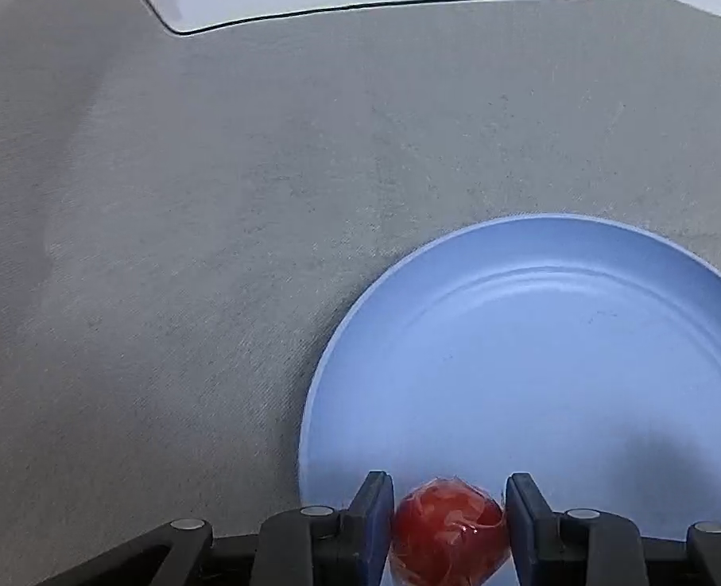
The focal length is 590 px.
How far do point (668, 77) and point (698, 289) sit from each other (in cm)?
17.6

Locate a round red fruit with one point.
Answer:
[447, 543]

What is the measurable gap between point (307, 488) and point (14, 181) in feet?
0.584

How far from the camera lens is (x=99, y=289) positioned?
23.9 cm

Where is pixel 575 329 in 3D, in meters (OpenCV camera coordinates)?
(0.085, 0.014, 0.223)

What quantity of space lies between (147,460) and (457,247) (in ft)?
0.470

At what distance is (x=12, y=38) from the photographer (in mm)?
218

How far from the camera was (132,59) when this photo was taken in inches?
12.58

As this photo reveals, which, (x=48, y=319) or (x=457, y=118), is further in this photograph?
(x=457, y=118)

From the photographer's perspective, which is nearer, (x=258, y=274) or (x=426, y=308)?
(x=426, y=308)

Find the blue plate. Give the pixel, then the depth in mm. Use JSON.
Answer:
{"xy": [550, 321], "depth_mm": 225}

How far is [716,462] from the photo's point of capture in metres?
0.190

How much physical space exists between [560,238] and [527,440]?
0.278 ft

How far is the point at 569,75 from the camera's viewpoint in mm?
320

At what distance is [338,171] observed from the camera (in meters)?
0.286

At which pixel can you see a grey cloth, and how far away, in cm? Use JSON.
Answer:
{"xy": [152, 209], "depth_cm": 27.0}

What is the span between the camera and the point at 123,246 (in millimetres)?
254

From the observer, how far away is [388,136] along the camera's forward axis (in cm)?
29.8

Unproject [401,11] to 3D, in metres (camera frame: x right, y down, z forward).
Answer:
(0.021, -0.187, 0.360)

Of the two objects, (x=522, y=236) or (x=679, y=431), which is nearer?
(x=679, y=431)
